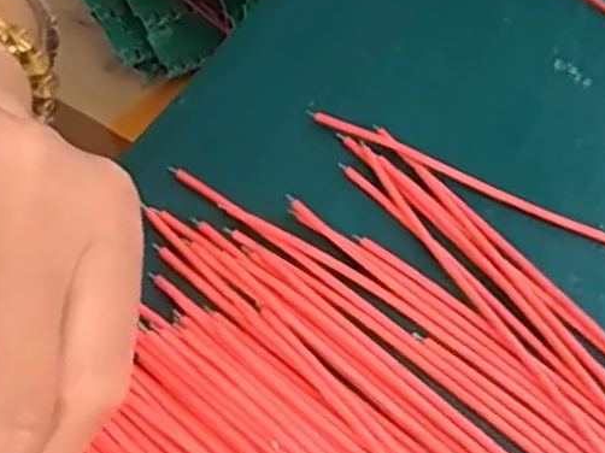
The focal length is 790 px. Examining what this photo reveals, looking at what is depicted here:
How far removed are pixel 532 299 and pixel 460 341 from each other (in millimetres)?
21

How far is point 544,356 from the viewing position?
18.3 centimetres

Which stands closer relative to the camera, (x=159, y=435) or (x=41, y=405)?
(x=41, y=405)

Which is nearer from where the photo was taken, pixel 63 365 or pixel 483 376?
pixel 63 365

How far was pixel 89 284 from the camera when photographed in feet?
0.438

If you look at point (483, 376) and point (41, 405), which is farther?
point (483, 376)

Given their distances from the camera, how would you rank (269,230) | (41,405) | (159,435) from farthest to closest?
(269,230), (159,435), (41,405)

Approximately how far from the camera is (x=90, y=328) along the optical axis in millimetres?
132

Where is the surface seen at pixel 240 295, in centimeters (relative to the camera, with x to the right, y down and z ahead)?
(-1.4, 1.6, 19.9)

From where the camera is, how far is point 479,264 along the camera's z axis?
197mm

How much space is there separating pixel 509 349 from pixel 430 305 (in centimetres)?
2.1

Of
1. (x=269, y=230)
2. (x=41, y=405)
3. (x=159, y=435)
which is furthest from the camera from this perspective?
(x=269, y=230)

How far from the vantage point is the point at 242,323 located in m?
0.195

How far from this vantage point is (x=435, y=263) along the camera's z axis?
19.8 centimetres

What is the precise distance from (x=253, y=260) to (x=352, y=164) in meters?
0.038

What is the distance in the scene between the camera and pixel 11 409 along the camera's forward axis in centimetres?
12.0

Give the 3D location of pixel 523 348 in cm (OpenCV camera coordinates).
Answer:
(5.2, 2.9, 18.5)

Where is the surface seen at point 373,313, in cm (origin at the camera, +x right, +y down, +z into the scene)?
(1.7, 2.1, 19.4)

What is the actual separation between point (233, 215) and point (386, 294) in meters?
0.046

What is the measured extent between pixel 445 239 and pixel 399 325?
1.03 inches

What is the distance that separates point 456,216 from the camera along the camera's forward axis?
0.204 metres

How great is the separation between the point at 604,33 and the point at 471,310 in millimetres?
110

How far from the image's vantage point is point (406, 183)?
0.210 m
